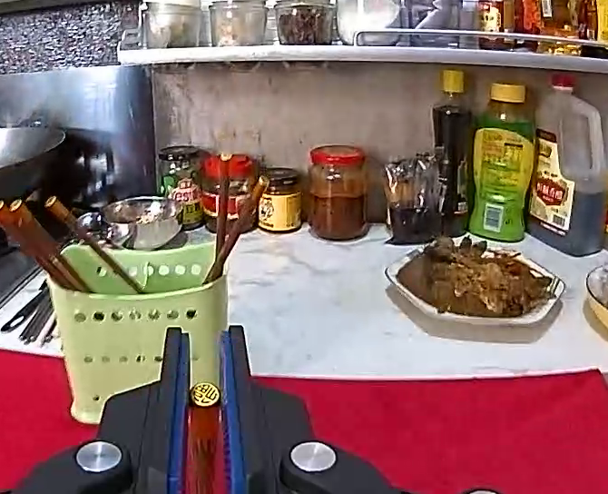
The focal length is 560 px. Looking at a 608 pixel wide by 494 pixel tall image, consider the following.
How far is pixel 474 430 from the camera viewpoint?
0.46m

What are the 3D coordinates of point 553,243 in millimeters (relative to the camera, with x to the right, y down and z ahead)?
(400, 0, 832)

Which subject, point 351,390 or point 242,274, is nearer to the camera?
point 351,390

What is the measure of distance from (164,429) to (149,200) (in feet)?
2.65

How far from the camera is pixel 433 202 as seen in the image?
850mm

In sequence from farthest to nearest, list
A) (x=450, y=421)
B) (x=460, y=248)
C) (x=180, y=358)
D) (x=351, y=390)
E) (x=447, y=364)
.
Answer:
(x=460, y=248) → (x=447, y=364) → (x=351, y=390) → (x=450, y=421) → (x=180, y=358)

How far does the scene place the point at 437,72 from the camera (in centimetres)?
83.8

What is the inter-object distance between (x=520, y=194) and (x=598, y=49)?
258 millimetres

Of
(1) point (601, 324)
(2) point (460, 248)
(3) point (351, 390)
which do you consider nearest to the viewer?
(3) point (351, 390)

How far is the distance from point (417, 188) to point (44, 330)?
56.8cm

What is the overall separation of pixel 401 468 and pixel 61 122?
0.79 m

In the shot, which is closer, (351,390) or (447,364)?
(351,390)

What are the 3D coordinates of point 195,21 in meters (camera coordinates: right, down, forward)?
(-0.149, -0.324, 0.749)

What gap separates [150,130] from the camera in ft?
2.92

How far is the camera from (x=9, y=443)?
0.41 m

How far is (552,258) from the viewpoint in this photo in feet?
2.65

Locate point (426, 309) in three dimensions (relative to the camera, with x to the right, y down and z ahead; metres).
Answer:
(0.136, 0.069, 0.610)

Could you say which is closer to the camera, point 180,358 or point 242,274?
point 180,358

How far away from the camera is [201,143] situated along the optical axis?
2.968 feet

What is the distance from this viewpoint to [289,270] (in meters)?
0.77

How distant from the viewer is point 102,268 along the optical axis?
0.48 meters

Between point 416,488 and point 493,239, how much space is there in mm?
546

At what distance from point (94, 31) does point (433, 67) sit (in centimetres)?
55.4
